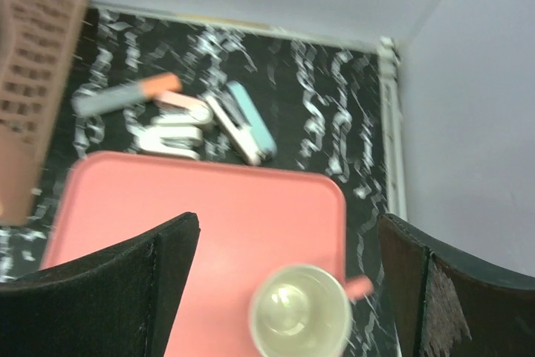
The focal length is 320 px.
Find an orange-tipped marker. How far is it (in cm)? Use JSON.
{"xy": [117, 97], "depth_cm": 38.0}
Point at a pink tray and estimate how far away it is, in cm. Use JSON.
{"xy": [270, 212], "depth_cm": 38.3}
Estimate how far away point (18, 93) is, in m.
0.310
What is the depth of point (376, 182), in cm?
42.8
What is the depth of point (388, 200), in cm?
42.3
